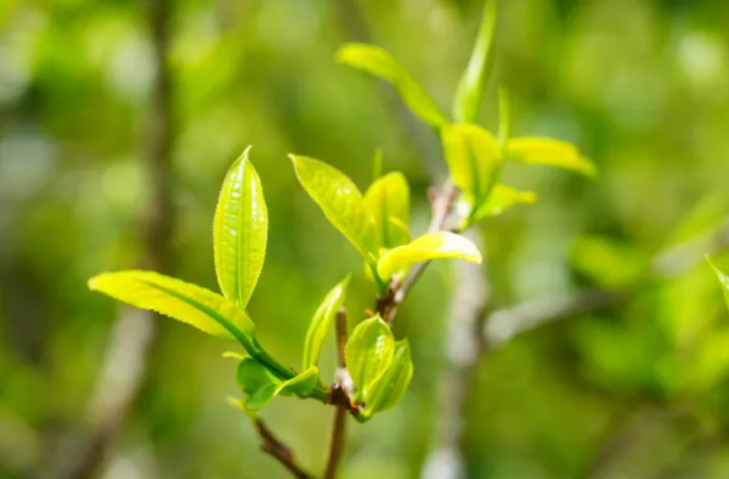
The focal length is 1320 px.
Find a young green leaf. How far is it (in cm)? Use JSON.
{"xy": [179, 302], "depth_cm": 33.0}
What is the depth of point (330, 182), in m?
0.351
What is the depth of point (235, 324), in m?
0.334
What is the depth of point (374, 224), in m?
0.356
